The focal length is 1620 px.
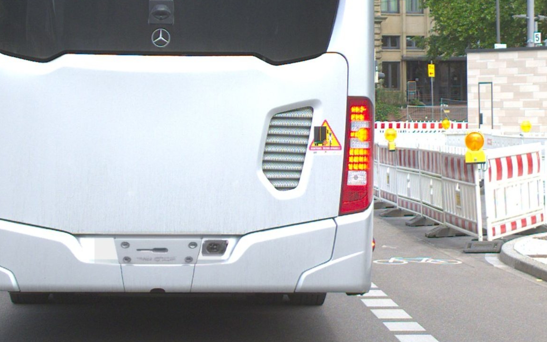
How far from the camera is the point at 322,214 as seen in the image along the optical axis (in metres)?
9.22

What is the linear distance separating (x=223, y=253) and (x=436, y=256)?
8.20m

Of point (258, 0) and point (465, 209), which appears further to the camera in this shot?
point (465, 209)

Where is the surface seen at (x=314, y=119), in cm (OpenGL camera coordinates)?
(24, 29, -922)

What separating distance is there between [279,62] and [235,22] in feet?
1.11

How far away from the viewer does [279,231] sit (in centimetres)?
919

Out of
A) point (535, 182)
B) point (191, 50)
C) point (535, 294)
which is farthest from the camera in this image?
point (535, 182)

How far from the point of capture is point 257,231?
9183 mm

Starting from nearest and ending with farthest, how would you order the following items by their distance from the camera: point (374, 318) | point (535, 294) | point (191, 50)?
point (191, 50)
point (374, 318)
point (535, 294)

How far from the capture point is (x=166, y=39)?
9.14m

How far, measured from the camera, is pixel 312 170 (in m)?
9.28

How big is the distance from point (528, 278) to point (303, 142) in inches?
241

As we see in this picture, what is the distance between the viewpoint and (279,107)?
9.17 m

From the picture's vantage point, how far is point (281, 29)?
9.16m

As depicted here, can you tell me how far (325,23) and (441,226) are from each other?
12.7 metres

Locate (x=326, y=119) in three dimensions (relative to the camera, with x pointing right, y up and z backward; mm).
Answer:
(301, 291, -9233)

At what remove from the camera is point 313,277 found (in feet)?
30.2

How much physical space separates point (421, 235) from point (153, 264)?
36.8 ft

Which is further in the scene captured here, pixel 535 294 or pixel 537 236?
pixel 537 236

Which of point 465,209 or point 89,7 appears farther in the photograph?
point 465,209

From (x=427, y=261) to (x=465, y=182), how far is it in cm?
289

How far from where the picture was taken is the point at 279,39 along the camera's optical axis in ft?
30.1

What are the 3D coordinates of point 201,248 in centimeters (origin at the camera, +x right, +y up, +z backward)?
(-41, -44, -937)
